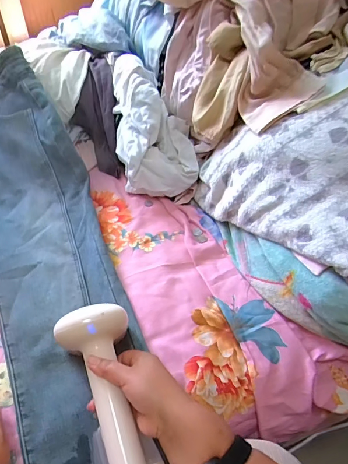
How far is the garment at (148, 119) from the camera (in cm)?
72.3
